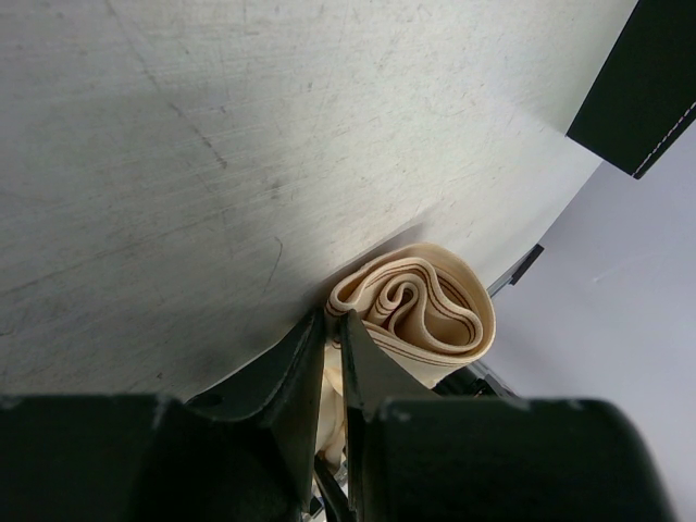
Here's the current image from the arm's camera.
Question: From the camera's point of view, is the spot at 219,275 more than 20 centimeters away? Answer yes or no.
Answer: no

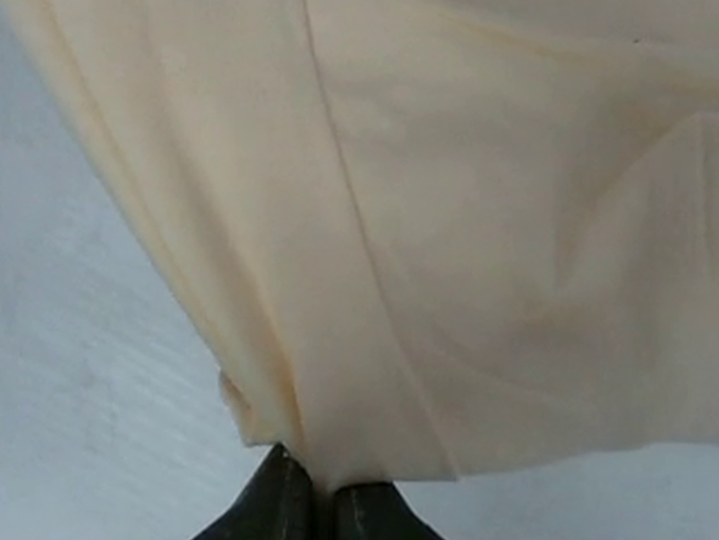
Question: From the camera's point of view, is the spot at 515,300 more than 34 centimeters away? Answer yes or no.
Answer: no

